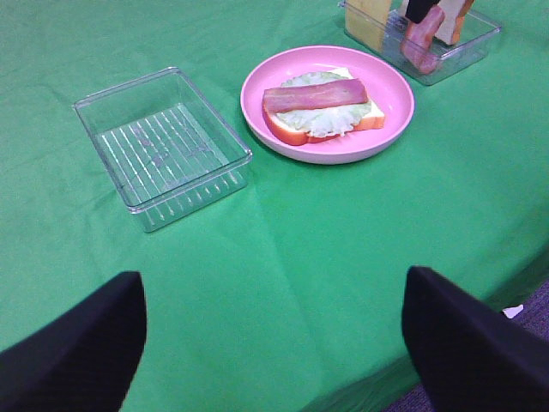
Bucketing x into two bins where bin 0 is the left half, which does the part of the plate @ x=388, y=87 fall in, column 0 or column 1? column 1
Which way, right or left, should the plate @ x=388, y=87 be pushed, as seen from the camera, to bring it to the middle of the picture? left
